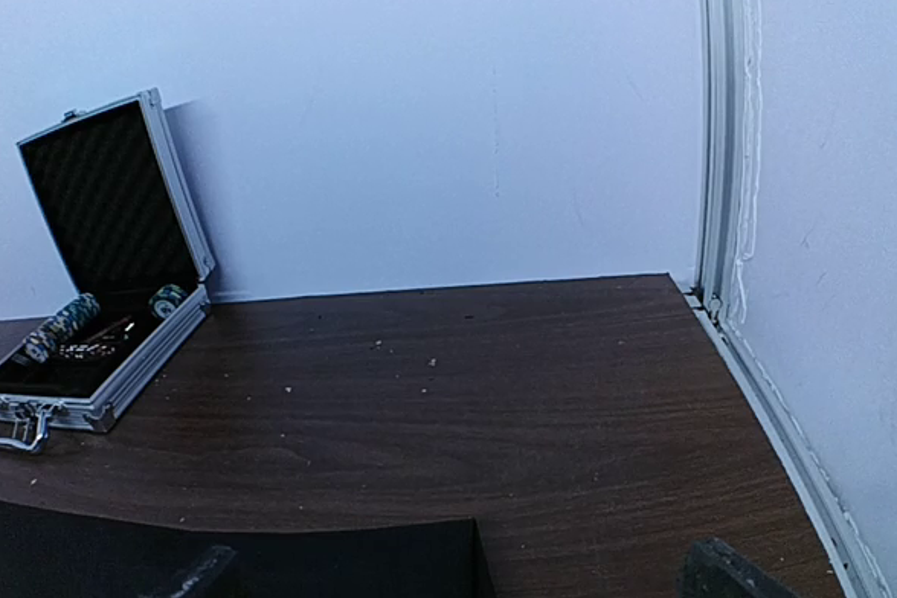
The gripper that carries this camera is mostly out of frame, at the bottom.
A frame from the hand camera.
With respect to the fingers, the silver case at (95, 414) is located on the left.
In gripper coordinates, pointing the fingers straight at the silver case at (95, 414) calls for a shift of 28.2 cm left and 12.1 cm down.
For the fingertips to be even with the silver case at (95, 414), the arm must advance 20.4 cm.
